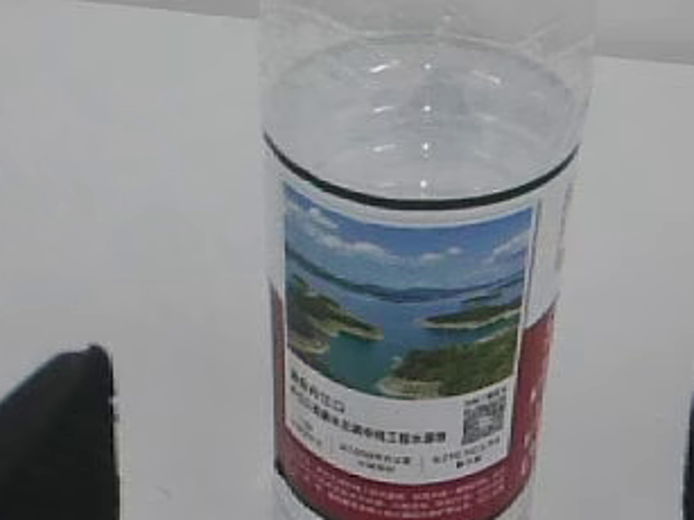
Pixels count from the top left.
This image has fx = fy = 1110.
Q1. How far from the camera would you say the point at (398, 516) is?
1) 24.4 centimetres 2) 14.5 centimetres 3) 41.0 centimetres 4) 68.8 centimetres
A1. 1

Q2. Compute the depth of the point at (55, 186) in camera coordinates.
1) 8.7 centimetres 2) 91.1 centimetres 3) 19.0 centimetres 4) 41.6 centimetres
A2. 4

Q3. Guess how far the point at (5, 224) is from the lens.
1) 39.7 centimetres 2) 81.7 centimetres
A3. 1

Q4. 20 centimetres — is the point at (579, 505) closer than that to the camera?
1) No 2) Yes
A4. 1

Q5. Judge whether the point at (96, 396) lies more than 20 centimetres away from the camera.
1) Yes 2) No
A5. 2

